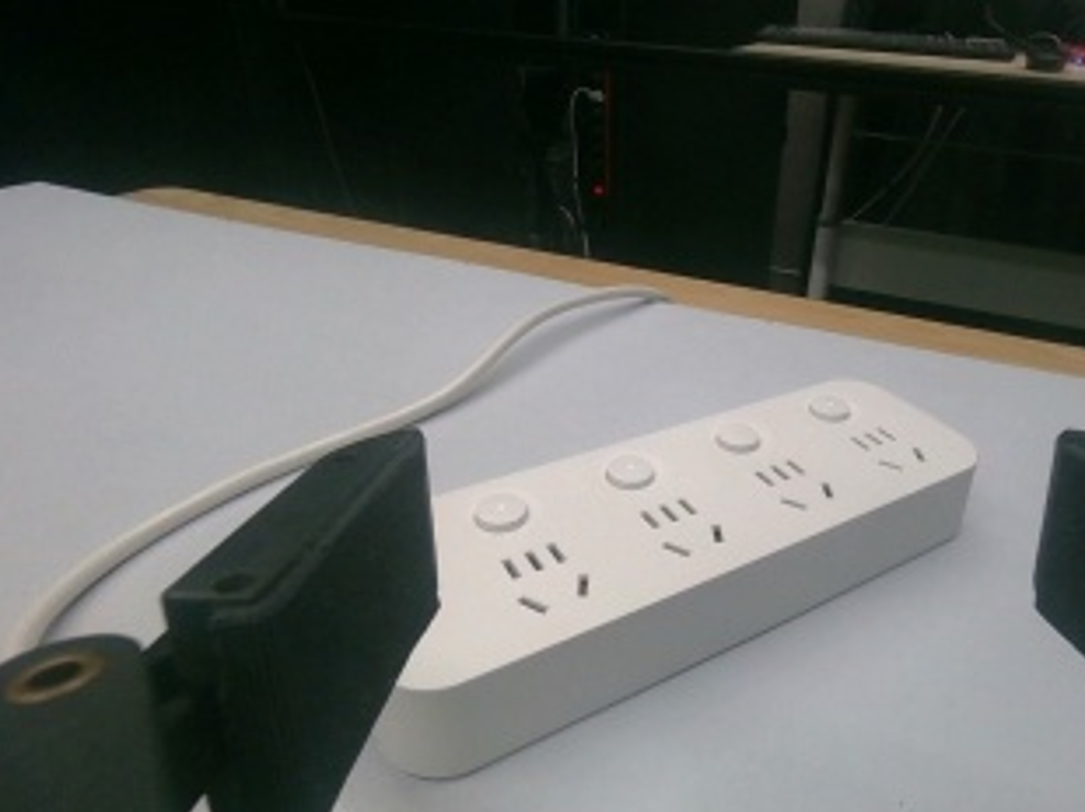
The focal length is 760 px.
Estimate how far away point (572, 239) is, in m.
2.035
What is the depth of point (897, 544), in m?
0.244
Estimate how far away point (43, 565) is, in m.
0.231
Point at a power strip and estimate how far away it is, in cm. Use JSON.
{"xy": [680, 540], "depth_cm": 21.0}
